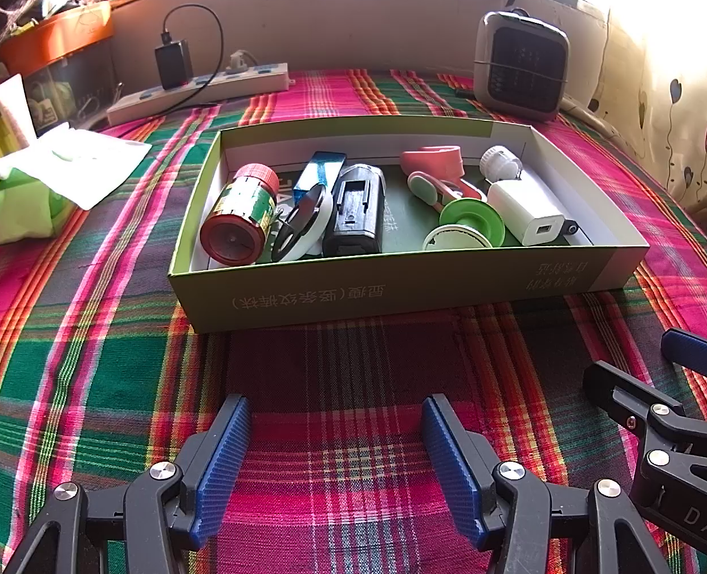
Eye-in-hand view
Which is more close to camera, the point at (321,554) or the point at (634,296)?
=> the point at (321,554)
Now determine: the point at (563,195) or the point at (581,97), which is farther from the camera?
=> the point at (581,97)
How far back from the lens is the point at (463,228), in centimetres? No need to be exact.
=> around 14cm
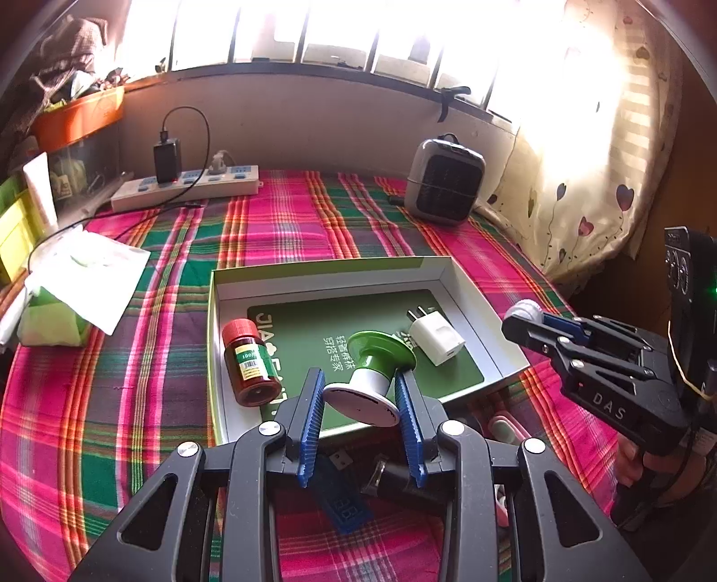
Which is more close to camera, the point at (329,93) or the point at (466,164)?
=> the point at (466,164)
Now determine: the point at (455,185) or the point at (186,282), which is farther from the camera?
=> the point at (455,185)
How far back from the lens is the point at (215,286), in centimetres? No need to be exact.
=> around 21cm
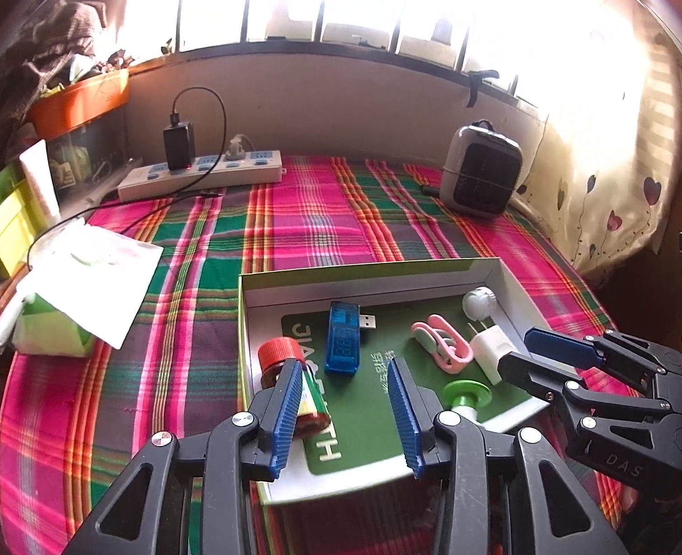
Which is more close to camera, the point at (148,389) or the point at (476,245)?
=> the point at (148,389)
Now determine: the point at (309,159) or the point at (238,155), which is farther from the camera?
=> the point at (309,159)
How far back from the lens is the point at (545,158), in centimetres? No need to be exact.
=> around 46cm
